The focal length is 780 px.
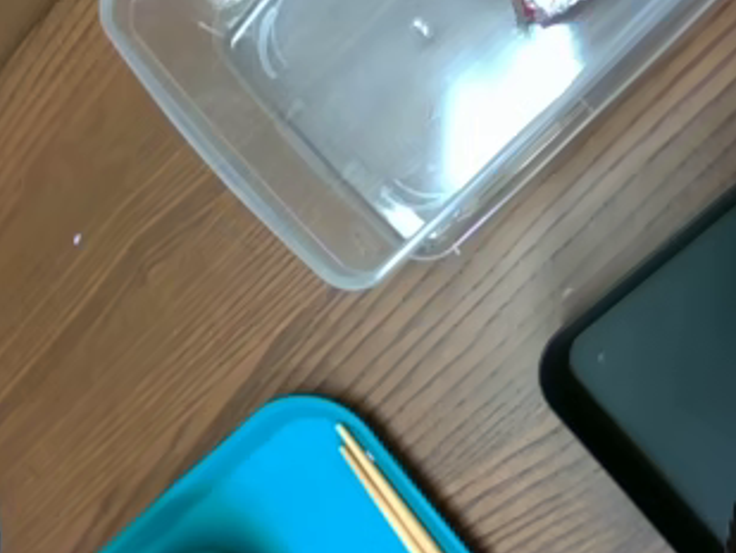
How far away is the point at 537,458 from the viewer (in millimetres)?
402

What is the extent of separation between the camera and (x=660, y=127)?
369 millimetres

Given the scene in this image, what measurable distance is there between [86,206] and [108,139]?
0.146ft

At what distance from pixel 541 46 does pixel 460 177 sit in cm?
7.7

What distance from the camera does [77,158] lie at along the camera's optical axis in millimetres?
481

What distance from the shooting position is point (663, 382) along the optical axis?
1.242 ft

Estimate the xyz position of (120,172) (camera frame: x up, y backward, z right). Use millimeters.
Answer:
(64, -471, -153)

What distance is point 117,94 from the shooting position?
1.533 feet

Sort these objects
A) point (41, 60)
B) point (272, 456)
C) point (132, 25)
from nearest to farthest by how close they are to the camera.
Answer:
point (132, 25)
point (272, 456)
point (41, 60)

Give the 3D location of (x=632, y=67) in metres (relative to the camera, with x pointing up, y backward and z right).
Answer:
(0.101, -0.369, 0.128)

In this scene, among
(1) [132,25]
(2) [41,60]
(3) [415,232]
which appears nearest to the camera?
(1) [132,25]

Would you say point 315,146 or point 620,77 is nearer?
point 620,77

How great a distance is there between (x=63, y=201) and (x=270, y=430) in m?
0.198

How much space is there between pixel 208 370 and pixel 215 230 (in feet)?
0.273

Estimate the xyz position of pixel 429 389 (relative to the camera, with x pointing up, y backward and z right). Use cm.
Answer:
(-5.9, -41.8, 3.3)

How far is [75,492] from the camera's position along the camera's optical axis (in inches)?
19.72

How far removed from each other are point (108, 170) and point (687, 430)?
0.357 metres

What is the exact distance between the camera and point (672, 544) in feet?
1.229

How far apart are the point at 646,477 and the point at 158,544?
0.286 metres

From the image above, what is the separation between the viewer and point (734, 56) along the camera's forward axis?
0.355 m

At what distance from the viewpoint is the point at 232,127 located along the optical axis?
39.7 centimetres

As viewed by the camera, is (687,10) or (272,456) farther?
(272,456)

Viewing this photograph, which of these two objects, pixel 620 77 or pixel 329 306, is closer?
pixel 620 77
